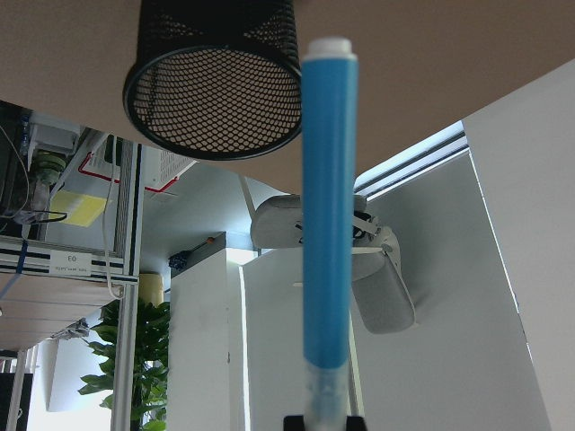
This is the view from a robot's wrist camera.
As far as I can tell, the surface at (x=225, y=338) is 2.8 m from the camera.
In this image, the depth of the surface at (x=537, y=130) is roughly 1.4 m.
Of the surface at (x=429, y=65) and the surface at (x=394, y=405), the lower depth value goes to the surface at (x=429, y=65).
As far as I can tell, the surface at (x=417, y=307) is 1.8 m from the camera.
Seen from the camera, the surface at (x=441, y=263) lies at a depth of 1.8 m.
The direct distance between the surface at (x=429, y=65) and the surface at (x=441, y=263) works out to 1.6 m.
The vector from the surface at (x=225, y=338) to the surface at (x=417, y=307) has a length of 1.5 m.
